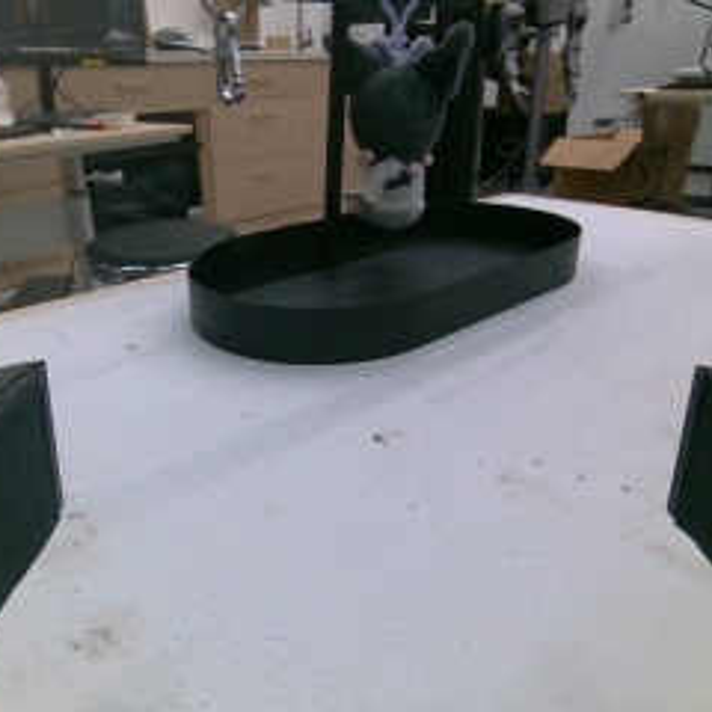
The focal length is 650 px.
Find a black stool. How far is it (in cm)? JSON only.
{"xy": [140, 250], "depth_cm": 123.9}
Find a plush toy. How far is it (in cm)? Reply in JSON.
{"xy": [401, 75], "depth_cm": 41.1}
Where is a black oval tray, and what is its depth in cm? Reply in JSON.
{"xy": [315, 292], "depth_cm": 41.9}
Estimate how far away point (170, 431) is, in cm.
26.1
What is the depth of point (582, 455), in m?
0.239
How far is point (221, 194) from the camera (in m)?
2.901
